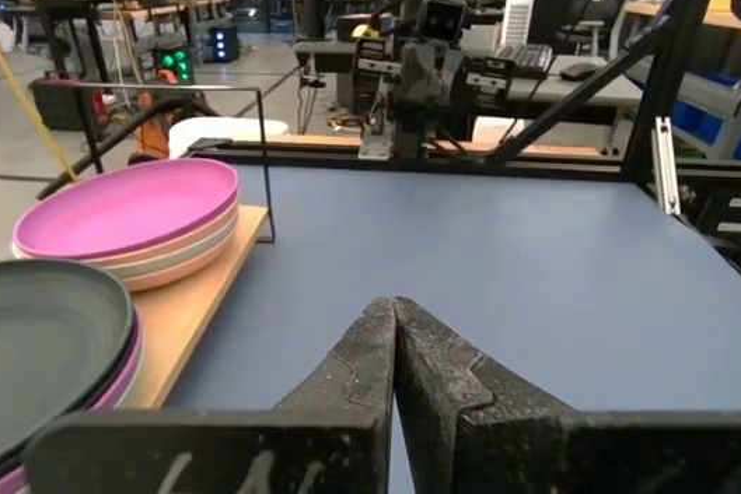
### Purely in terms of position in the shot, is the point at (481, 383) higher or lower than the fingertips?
The point at (481, 383) is lower in the shot.

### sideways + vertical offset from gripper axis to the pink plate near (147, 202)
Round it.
To line the gripper up with the pink plate near (147, 202) in its own frame, it should move 0.22 meters left and 0.06 meters down.

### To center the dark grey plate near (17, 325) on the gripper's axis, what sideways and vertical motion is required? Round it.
The sideways and vertical offset from the gripper's axis to the dark grey plate near (17, 325) is 0.22 meters left and 0.09 meters down.

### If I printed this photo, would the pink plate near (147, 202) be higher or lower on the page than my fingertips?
In the photo, the pink plate near (147, 202) appears higher than the fingertips.

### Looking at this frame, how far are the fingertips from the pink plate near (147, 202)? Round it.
The pink plate near (147, 202) is 0.43 meters away.

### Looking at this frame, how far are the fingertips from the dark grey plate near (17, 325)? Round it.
The dark grey plate near (17, 325) is 0.28 meters away.

